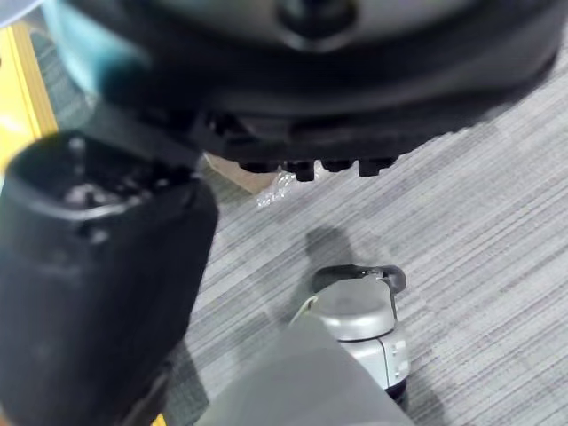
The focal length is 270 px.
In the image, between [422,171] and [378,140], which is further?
[422,171]

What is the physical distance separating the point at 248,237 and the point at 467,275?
47.5 centimetres

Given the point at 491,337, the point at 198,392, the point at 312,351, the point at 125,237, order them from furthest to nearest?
the point at 198,392, the point at 491,337, the point at 312,351, the point at 125,237

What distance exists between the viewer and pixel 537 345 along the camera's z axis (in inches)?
20.01

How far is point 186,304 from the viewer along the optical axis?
0.190 ft

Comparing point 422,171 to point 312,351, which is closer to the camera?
point 312,351

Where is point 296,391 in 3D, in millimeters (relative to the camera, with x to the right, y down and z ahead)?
(5, 114, 179)

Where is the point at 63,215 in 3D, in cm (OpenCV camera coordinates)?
(-3.3, -0.1, 3.9)

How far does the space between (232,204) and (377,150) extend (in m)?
0.634

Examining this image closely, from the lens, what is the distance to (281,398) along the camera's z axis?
17.5 cm

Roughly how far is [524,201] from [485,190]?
75 mm

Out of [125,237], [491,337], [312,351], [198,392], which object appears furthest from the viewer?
[198,392]

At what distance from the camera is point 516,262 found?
531mm

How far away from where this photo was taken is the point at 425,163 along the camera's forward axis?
0.589 meters

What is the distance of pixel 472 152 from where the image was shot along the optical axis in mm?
575

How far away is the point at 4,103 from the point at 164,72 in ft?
2.817

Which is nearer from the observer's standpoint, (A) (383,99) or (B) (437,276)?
(A) (383,99)

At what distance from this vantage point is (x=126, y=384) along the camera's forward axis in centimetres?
5.0

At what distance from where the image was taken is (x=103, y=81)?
42mm

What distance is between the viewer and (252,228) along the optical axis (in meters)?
0.650

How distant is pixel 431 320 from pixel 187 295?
60.9 cm

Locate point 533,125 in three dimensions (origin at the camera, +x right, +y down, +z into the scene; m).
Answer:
(0.514, -0.197, 0.561)

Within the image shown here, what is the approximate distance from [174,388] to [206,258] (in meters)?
0.747
